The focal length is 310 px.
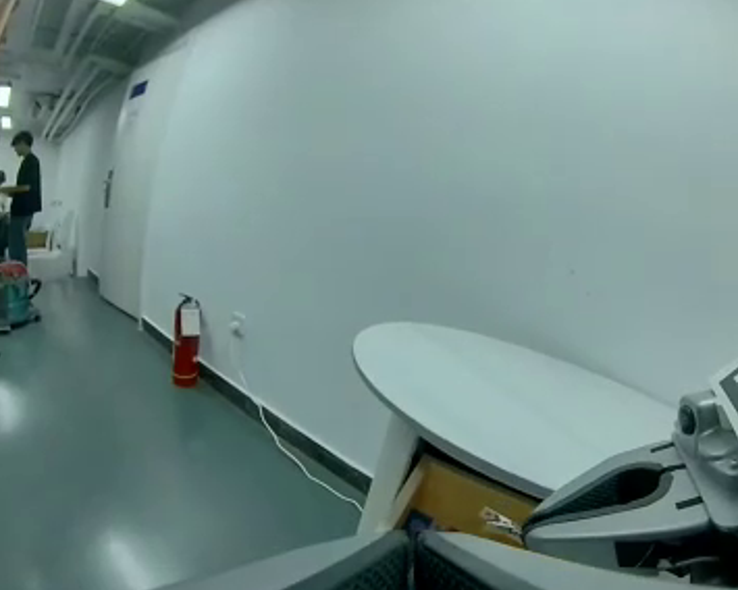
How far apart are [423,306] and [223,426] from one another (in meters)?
1.111

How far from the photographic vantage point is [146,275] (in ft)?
7.032

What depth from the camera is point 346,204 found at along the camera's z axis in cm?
113.6

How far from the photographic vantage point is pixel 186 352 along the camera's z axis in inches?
61.96

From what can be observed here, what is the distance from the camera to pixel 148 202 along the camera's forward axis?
2.140 metres

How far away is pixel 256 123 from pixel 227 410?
1.395 meters

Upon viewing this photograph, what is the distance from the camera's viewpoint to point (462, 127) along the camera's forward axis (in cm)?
91.0

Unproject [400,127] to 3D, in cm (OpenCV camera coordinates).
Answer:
(9.1, -55.6, 102.8)

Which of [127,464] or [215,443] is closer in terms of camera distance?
[127,464]

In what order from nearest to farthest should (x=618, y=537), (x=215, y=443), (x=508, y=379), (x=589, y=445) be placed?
(x=618, y=537) → (x=589, y=445) → (x=508, y=379) → (x=215, y=443)

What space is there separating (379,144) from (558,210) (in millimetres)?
617

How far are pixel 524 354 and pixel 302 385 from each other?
0.903 m

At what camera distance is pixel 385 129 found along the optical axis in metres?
1.059

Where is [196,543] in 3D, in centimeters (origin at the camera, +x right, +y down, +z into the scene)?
(-58.0, 73.6, 74.0)

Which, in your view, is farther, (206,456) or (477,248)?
(206,456)

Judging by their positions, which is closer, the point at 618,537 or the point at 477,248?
the point at 618,537

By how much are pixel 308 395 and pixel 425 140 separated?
1018 millimetres

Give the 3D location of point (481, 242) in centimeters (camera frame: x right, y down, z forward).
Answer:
(30.9, -15.7, 86.5)

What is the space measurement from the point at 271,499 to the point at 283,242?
1.006 meters

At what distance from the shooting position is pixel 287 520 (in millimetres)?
908

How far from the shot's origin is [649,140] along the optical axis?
624 mm

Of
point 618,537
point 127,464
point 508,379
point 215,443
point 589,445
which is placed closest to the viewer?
point 618,537

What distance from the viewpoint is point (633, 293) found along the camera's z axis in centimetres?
63.5
